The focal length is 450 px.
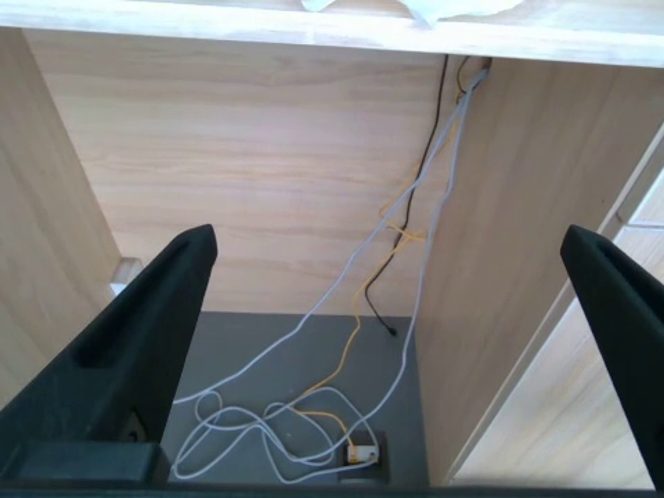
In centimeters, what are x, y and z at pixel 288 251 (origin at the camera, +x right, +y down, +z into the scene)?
(-9.8, 0.7, 113.1)

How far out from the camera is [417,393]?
1.145 m

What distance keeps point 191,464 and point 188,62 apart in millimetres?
820

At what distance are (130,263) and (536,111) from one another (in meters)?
0.958

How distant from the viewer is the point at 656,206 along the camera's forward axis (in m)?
0.346

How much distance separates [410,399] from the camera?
1.137 m

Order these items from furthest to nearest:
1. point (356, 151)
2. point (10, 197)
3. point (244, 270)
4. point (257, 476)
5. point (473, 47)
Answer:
1. point (244, 270)
2. point (257, 476)
3. point (356, 151)
4. point (10, 197)
5. point (473, 47)

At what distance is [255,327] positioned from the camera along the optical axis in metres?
1.271

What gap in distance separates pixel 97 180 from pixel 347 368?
70.5cm

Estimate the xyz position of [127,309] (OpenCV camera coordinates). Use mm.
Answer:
(-41, 12, 99)

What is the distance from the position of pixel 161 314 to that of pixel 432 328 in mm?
999

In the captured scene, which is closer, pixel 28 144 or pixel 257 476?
pixel 28 144

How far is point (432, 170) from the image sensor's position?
93.1cm

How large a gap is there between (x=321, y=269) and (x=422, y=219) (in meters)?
0.285

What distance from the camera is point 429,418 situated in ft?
3.435

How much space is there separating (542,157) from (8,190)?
0.793 m

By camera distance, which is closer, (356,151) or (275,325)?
(356,151)

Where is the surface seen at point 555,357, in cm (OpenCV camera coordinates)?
(25.3, 12.3, 51.9)

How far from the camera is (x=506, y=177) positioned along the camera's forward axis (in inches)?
25.22

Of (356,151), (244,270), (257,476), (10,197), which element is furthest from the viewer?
(244,270)

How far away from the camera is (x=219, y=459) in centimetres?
105.5

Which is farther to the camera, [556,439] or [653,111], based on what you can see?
[556,439]

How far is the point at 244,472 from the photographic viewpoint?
1.044 m
